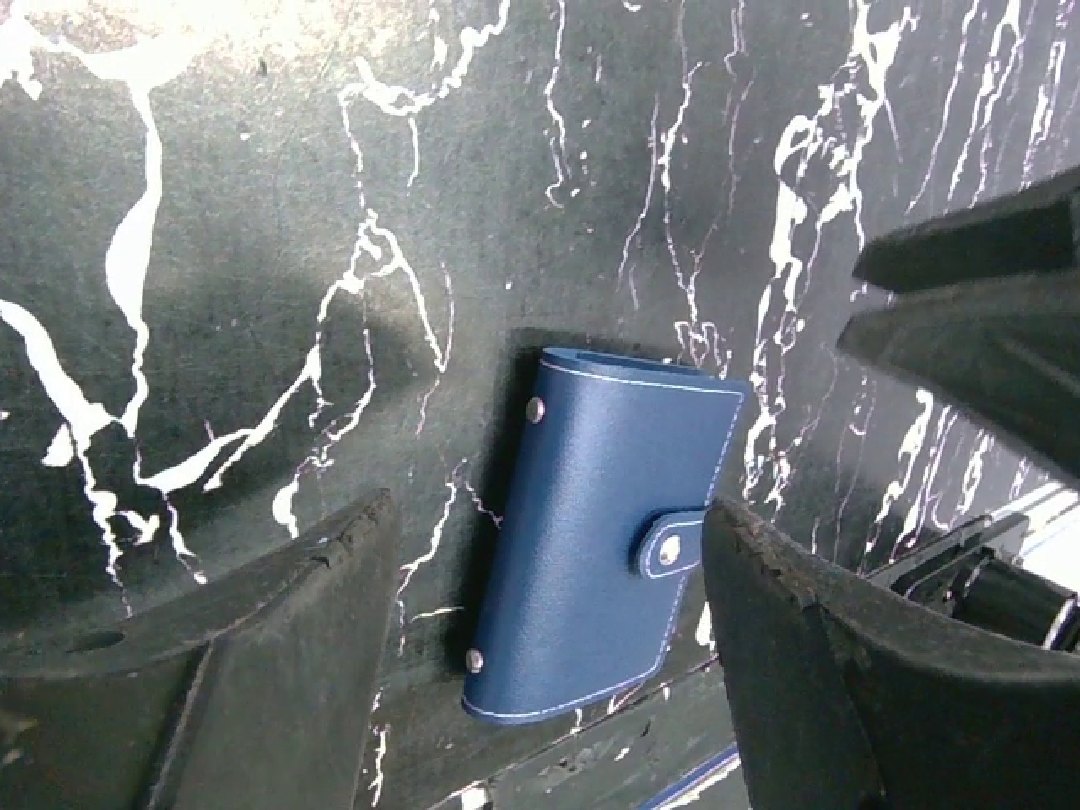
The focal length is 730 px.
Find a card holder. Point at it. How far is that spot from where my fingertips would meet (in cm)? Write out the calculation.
Where the fingertips would meet: at (547, 499), depth ≈ 14.9 cm
Card holder: at (628, 431), depth ≈ 19.3 cm
Ahead = object depth - fingertip depth = 19.3 - 14.9 = 4.4 cm
Right of the fingertips ≈ 2.1 cm
Down from the fingertips ≈ -1.3 cm
Straight-line distance = √(ahead² + right² + down²) = √(4.4² + 2.1² + (-1.3)²) = 5.0 cm
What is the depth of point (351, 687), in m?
0.12
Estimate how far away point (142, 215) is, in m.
0.13
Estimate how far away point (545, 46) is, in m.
0.17
